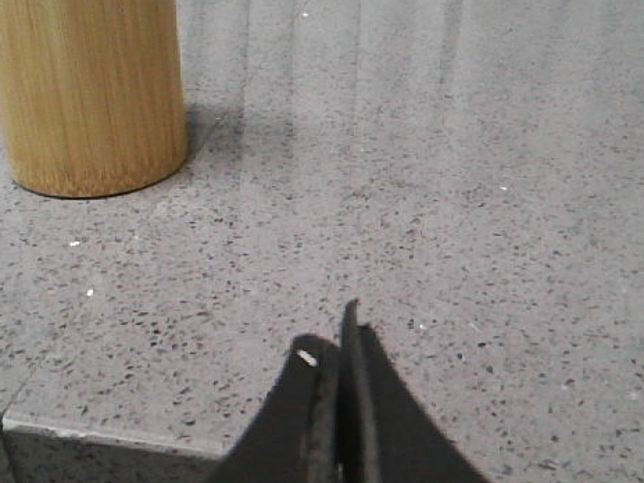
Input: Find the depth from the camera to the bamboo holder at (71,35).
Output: 25.7 cm
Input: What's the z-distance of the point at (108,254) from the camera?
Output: 26.1 cm
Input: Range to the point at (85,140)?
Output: 28.0 cm
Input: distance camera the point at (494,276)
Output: 25.5 cm
